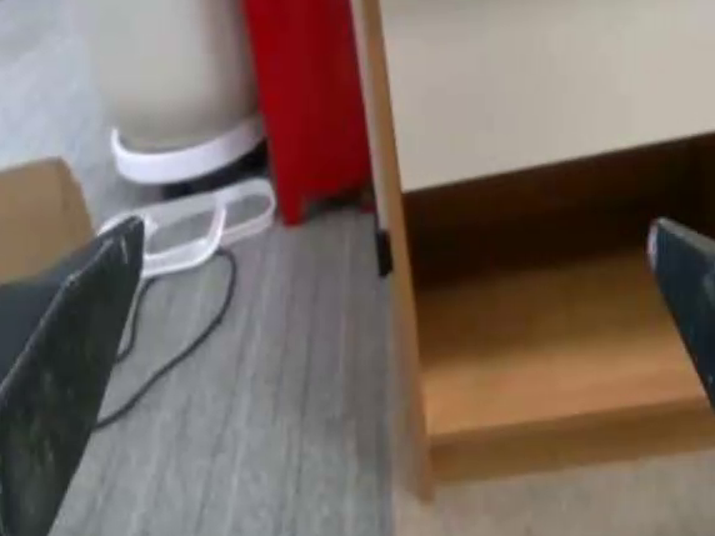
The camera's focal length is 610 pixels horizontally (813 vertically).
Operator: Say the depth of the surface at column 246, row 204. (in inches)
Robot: 45 in
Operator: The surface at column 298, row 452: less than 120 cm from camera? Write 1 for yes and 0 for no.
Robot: 1
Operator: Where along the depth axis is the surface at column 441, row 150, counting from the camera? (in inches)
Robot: 19 in
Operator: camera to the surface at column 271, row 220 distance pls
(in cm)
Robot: 109 cm
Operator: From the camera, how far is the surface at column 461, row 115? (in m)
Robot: 0.47 m
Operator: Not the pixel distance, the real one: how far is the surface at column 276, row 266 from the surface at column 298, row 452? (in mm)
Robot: 319 mm
